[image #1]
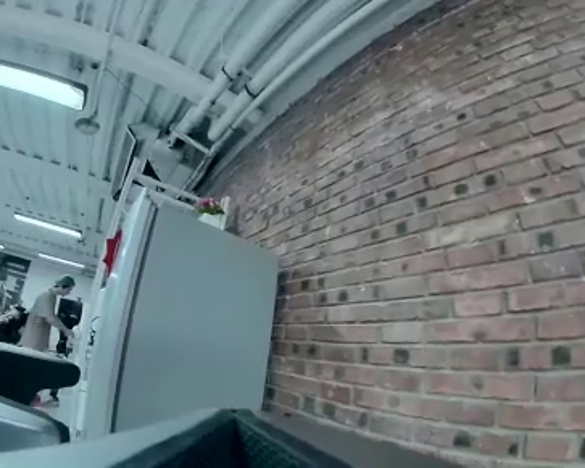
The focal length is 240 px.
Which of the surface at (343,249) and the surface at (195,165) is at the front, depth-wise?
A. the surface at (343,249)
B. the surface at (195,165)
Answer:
A
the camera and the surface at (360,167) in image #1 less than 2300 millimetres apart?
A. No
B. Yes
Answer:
B
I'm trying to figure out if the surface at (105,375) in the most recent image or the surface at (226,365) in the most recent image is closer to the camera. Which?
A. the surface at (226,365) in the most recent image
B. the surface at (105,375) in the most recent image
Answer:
B
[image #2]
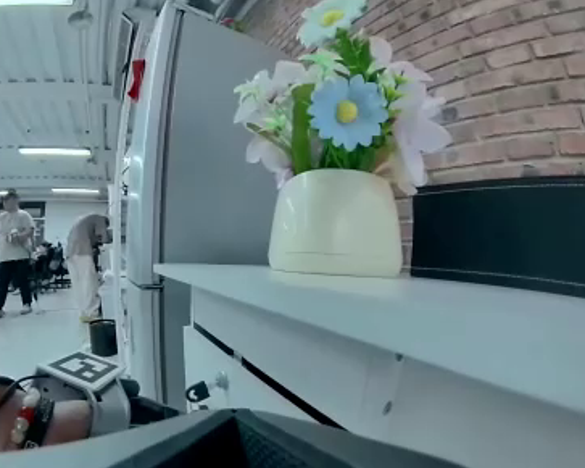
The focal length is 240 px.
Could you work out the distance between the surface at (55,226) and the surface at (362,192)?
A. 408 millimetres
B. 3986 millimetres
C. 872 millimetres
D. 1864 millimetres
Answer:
B
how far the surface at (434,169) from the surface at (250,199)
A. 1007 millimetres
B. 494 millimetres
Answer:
B
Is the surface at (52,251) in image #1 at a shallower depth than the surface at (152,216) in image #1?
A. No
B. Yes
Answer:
A
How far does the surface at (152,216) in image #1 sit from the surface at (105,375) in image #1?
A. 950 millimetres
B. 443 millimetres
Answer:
B
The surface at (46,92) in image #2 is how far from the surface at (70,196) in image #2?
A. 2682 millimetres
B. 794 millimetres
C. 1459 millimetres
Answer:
C
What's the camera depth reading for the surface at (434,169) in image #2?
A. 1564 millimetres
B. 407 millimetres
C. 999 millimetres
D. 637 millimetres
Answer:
D
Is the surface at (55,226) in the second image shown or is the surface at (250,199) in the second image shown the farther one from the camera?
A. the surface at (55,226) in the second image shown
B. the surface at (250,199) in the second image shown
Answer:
A
